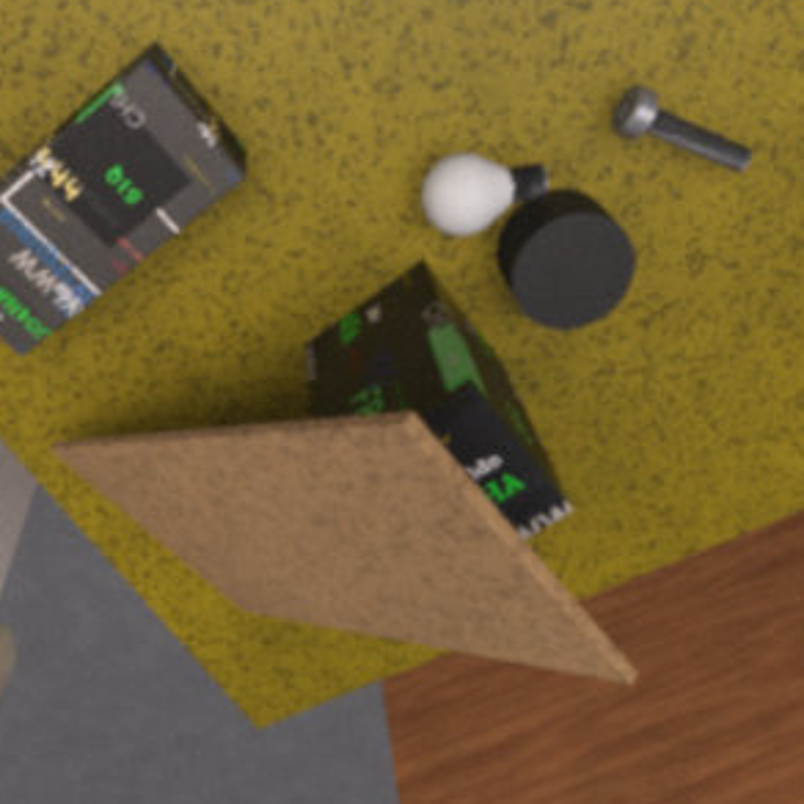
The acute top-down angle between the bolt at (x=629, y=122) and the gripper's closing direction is 22°.
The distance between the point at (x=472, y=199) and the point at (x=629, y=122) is 6.6 centimeters.
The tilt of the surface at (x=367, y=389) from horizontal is 90°.
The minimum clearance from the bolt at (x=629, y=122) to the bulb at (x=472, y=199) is 3.0 centimeters.
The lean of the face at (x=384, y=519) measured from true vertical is 48°.
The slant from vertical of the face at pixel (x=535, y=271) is 90°.
